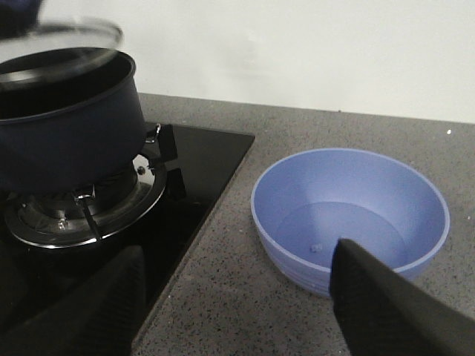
Projected onto the approach axis, the distance from the fingertips to the light-blue bowl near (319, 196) comes to 238mm.
The TCP must translate sideways to align with the light-blue bowl, by 84mm to the right.
